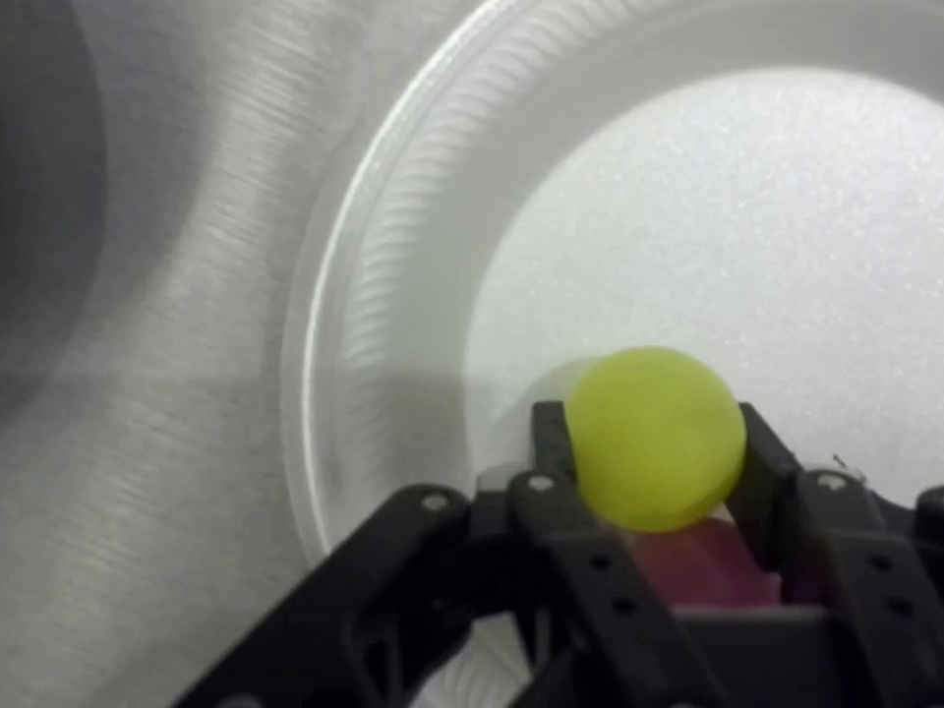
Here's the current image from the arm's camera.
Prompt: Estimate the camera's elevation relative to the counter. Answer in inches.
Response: 7.1 inches.

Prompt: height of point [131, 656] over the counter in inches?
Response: 0.0 inches.

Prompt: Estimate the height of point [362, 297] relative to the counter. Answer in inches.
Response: 0.9 inches.

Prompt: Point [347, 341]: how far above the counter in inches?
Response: 0.9 inches.

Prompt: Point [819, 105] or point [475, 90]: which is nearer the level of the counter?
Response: Point [819, 105].

